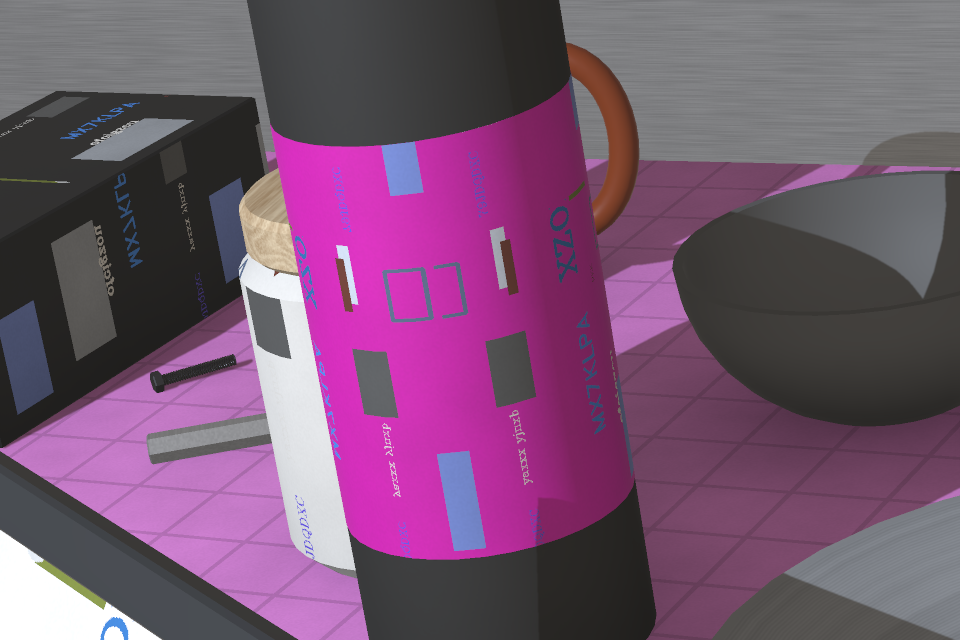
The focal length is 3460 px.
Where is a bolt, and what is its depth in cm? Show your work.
Pixel: (189, 372)
Edge pixels: (151, 383), (236, 362)
Size in the image = √((236 - 151)² + (383 - 362)²) = 88 px
Real size ≈ 2.9 cm
Depth = focal length × real size / size in the image = 3460 × 2.9 / 88 = 114.0 cm
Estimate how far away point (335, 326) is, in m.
0.858
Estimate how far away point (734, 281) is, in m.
1.049
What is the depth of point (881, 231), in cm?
106.4
